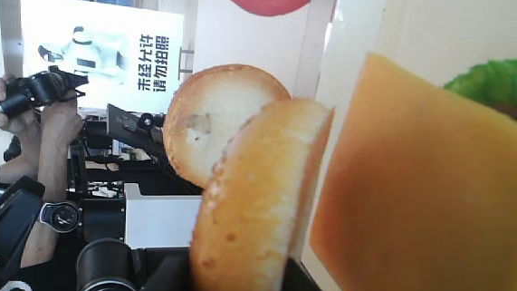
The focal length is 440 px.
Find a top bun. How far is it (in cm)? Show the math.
Location: (220, 98)
Edge pixels: (170, 160), (257, 69)
Span in pixels = √((257 - 170)² + (160 - 69)²) = 126 px
Physical span ≈ 8.7 cm
Distance = focal length · physical span / span in pixels = 440 · 8.7 / 126 = 30.4 cm
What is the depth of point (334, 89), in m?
0.254
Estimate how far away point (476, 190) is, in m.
0.116
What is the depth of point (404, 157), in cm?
14.1
